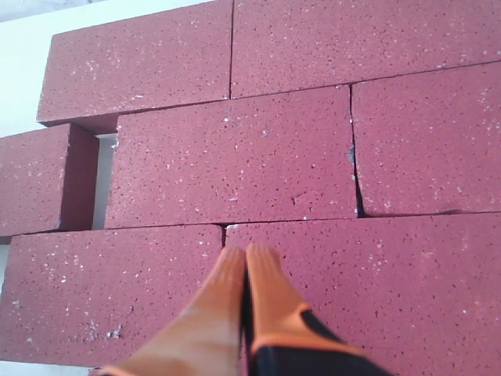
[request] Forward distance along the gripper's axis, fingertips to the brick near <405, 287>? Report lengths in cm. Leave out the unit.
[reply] 13.1
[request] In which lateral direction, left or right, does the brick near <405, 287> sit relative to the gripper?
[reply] right
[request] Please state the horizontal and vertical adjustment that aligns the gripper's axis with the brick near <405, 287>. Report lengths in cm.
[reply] 11.5 to the right and 10.5 down
